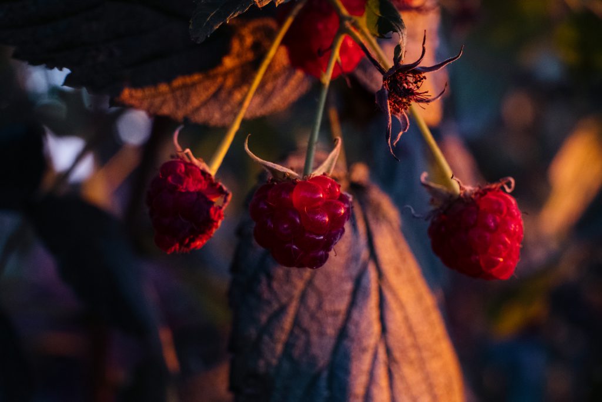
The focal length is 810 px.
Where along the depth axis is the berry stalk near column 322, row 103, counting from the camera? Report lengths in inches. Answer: 5.7 inches
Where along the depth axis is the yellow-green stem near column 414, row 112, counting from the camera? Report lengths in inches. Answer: 5.8 inches
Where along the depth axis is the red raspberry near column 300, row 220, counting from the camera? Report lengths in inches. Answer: 5.6 inches
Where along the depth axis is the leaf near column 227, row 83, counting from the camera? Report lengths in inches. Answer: 6.7 inches
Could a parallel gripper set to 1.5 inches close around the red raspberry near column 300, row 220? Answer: Yes
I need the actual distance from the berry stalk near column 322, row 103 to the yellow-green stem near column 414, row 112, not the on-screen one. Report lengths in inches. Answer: 0.7 inches
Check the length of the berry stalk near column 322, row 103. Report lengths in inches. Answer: 1.0 inches
